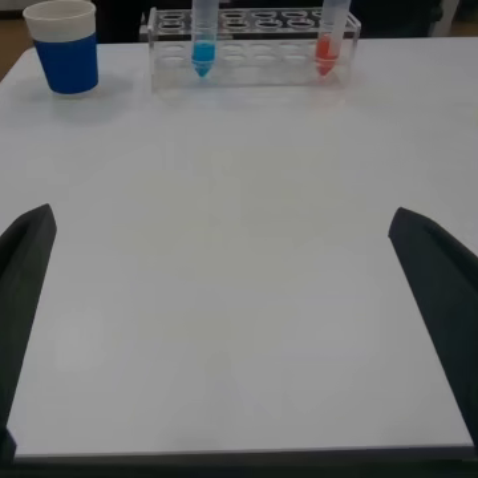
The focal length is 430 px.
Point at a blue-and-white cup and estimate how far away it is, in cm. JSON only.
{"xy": [68, 71], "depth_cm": 47.4}
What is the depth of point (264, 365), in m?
0.252
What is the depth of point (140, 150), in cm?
42.0
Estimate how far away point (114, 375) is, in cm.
24.9
